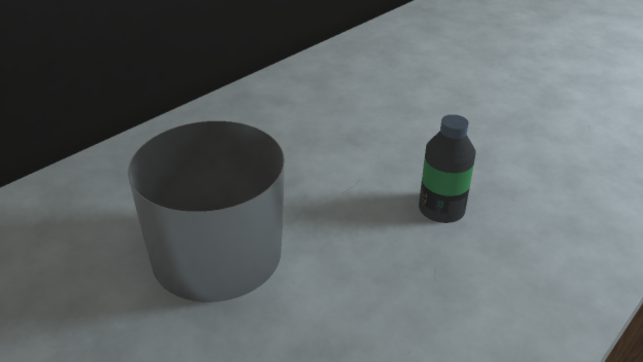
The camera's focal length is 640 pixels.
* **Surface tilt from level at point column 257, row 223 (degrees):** 88
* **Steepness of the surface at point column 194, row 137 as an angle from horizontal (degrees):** 88
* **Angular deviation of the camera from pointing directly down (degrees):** 52
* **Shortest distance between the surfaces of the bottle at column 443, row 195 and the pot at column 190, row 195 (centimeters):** 17
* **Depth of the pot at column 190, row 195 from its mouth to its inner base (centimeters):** 12
